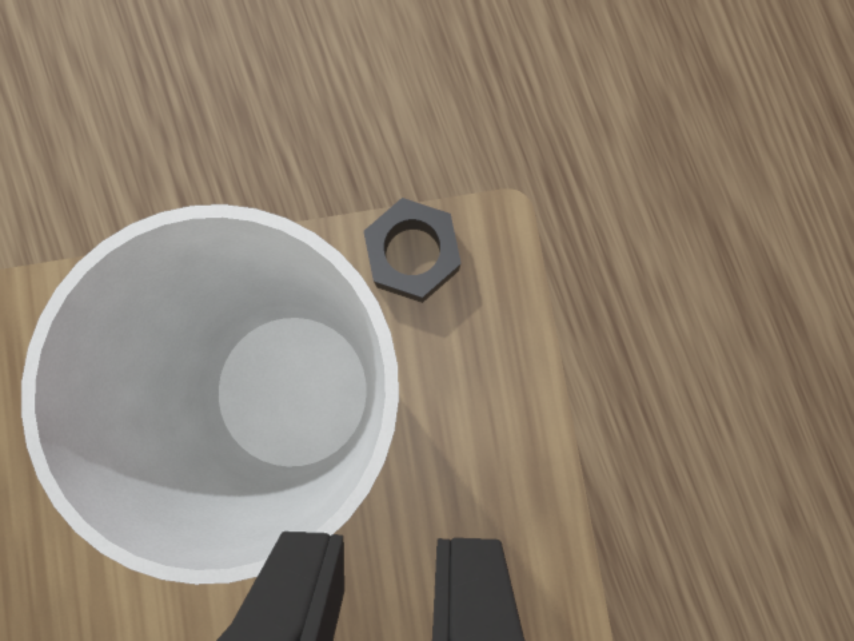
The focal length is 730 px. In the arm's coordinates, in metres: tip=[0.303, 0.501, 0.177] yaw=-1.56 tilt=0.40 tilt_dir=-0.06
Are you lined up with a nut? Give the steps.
Nut: at (404, 222)
Spot straight below the gripper: (409, 476)
Gap right in the image ≈ -0.005 m
Gap up in the image ≈ 0.093 m
Image right, in the arm's axes = (cos(yaw), sin(yaw)) = (cos(-1.56), sin(-1.56)) = (0.011, -1.000)
Image up, in the arm's axes = (-sin(yaw), cos(yaw)) = (1.000, 0.011)
Move = gap right * image right + gap up * image up = -0.005 * (0.011, -1.000) + 0.093 * (1.000, 0.011) = (0.093, 0.006) m
Target = tip + move = (0.303, 0.501) + (0.093, 0.006) = (0.396, 0.507) m
Distance to move = sqrt(0.093^2 + 0.006^2) = 0.093 m
Lined up (within 0.02 m)? 0.093 >= 0.02, so no
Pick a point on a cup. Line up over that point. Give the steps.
Cup: at (208, 391)
Spot straight below the gripper: (409, 476)
Gap right in the image ≈ -0.073 m
Gap up in the image ≈ 0.029 m
Image right, in the arm's axes = (cos(yaw), sin(yaw)) = (cos(-1.56), sin(-1.56)) = (0.011, -1.000)
Image up, in the arm's axes = (-sin(yaw), cos(yaw)) = (1.000, 0.011)
Move = gap right * image right + gap up * image up = -0.073 * (0.011, -1.000) + 0.029 * (1.000, 0.011) = (0.028, 0.073) m
Target = tip + move = (0.303, 0.501) + (0.028, 0.073) = (0.331, 0.574) m
Distance to move = sqrt(0.028^2 + 0.073^2) = 0.078 m
Already lined up (within 0.02 m)? 0.078 >= 0.02, so no
